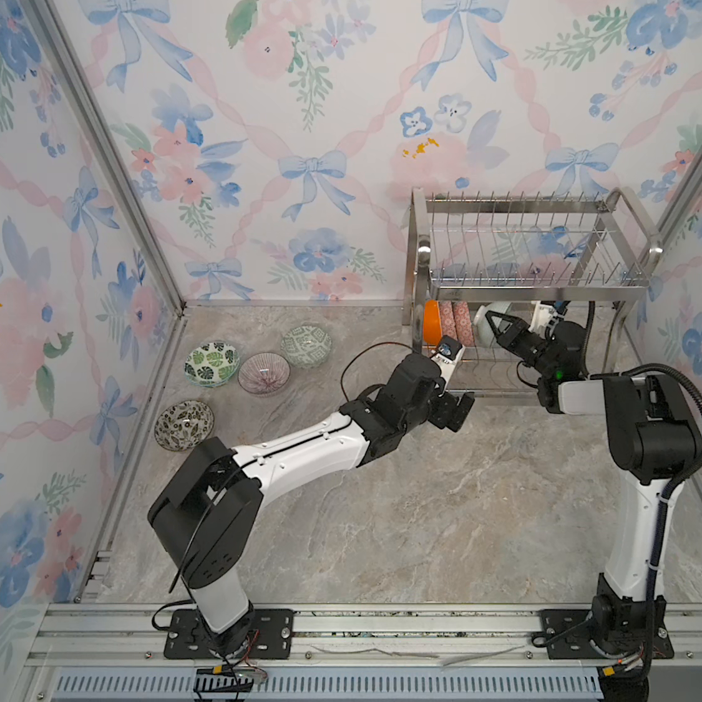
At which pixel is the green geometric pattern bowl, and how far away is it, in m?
(302, 346), 1.118 m
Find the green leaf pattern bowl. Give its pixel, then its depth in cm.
(210, 364), 108.4 cm
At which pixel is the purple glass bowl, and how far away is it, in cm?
(263, 372), 106.6 cm
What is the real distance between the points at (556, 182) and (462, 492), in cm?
68.7
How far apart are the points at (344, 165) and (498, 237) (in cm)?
41.1
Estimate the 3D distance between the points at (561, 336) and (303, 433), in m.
0.516
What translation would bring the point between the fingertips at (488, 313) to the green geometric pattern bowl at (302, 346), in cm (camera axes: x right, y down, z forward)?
-41.9, 6.9, 11.0
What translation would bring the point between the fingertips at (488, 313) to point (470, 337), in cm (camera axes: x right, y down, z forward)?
-3.4, 5.2, 3.2
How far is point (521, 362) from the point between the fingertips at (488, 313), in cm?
13.3
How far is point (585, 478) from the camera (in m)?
0.926
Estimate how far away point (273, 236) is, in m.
1.116
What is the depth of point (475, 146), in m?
0.951
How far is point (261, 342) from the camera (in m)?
1.150
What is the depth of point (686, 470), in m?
0.589
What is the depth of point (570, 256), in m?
1.160
